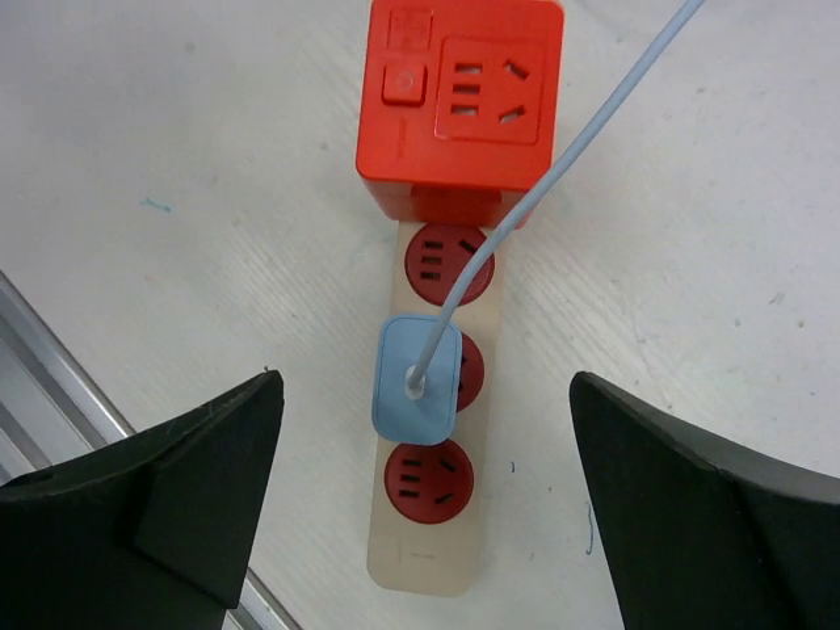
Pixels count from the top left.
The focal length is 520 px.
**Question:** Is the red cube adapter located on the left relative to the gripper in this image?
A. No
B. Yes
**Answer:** A

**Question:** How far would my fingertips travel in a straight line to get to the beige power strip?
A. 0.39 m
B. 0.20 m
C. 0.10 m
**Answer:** C

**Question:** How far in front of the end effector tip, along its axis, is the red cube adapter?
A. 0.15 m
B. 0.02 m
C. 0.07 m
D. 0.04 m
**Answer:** C

